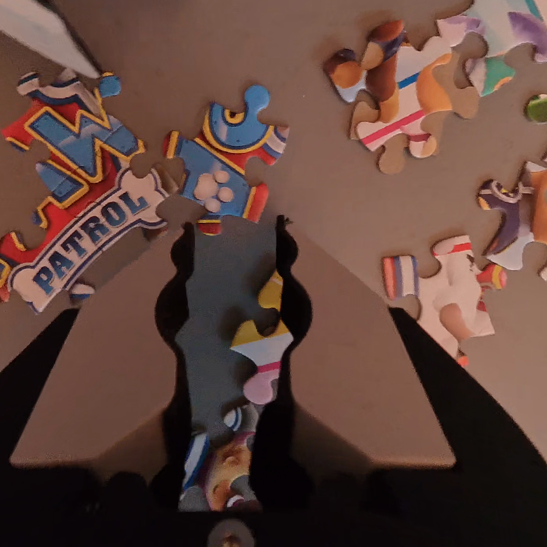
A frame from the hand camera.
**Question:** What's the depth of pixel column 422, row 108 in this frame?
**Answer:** Pixel column 422, row 108 sits about 157 mm away.

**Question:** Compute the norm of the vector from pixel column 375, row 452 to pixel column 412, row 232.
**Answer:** approx 111 mm

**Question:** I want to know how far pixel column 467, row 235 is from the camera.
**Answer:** The depth is 163 mm.

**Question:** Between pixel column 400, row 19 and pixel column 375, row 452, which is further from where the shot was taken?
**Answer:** It's pixel column 400, row 19.

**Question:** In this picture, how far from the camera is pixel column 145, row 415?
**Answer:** 67 mm from the camera.

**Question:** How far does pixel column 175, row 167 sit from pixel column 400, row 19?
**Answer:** It's about 102 mm.

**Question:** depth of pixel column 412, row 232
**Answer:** About 162 mm from the camera.

